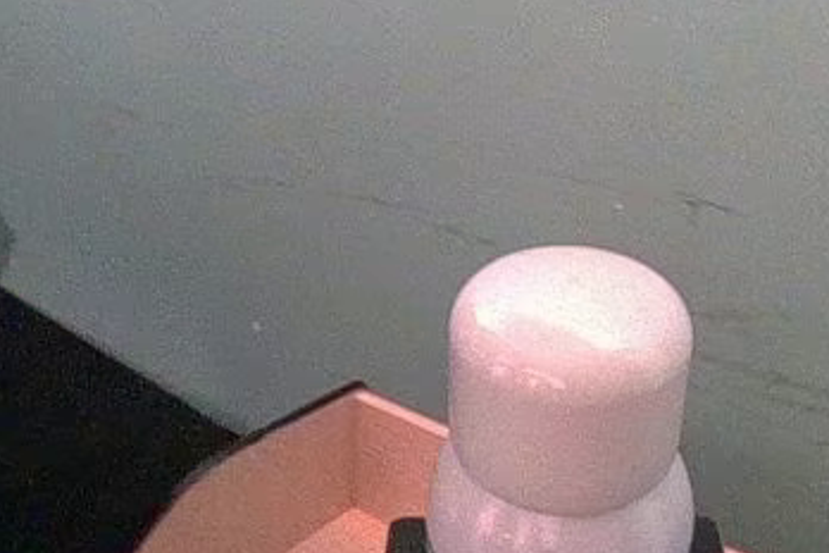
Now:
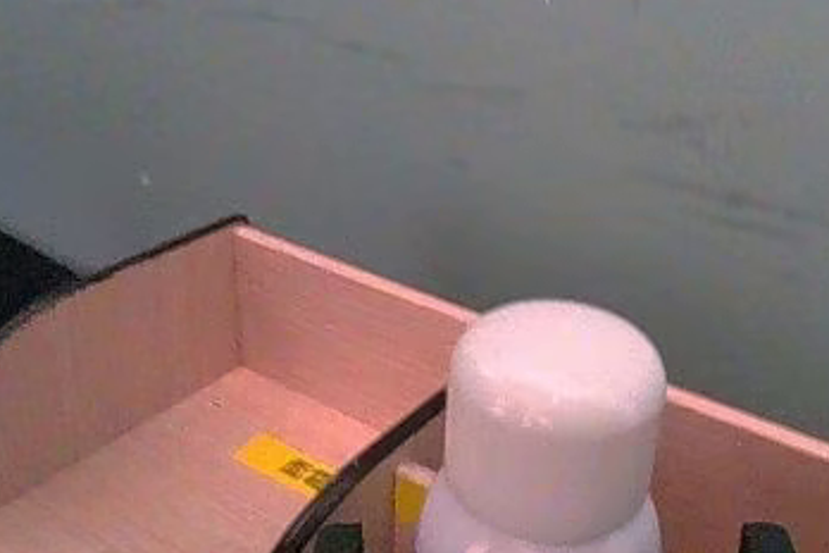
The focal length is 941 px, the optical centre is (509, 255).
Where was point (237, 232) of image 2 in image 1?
[358, 397]
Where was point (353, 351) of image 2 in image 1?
hidden
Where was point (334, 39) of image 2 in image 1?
[435, 223]
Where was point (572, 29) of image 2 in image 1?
[641, 233]
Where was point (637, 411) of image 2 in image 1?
moved
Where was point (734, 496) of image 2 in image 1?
out of view
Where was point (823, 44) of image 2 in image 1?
out of view
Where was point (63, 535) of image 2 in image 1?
out of view
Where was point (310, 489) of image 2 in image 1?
out of view
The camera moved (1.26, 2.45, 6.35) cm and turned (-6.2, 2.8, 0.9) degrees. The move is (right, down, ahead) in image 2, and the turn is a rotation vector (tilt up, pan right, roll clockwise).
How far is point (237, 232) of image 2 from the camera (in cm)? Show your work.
Same point in image 1: (358, 397)
Lens distortion: small
Corrected for the turn = (358, 397) rotated by (6.2, -2.8, -0.9) degrees = (314, 298)
Parallax in x = 314 - 237 = 77 px
Pixels from centre = 314 - 509 = -195 px
Depth = (focal length · move right - pixels from centre · move ahead) / parallax = (941 · 1.26 - (-195) · 6.35) / 77 = (1185.66 - (-1238.25)) / 77 = 2423.91 / 77 = 31.5 cm
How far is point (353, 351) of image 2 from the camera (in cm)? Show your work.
Same point in image 1: hidden, so can't triangulate
Estimated depth ≈ 29.8 cm
